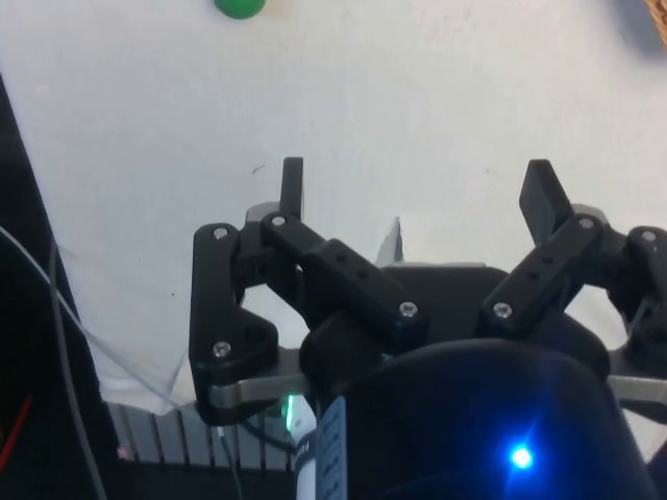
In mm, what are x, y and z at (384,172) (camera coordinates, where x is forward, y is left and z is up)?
(623, -48, 88)

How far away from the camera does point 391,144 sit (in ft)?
1.977

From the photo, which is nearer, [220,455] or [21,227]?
[21,227]

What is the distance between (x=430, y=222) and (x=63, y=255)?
1.353 feet

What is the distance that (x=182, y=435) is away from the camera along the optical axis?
37.96 inches

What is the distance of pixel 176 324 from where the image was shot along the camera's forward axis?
787 mm

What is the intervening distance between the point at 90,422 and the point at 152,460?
4.67 inches

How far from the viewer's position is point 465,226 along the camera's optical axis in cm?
66.2

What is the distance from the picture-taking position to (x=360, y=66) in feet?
1.811

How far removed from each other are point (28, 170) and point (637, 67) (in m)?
0.582

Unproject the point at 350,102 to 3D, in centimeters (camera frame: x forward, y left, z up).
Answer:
(57.6, -1.4, 14.4)

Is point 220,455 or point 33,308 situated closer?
point 220,455

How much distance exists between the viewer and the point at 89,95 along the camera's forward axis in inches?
22.99

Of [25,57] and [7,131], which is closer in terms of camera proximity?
[25,57]

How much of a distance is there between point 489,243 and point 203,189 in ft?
0.998

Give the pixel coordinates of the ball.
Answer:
(240,7)

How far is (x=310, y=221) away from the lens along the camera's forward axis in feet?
2.187

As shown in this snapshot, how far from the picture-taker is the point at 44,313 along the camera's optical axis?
112.2 cm
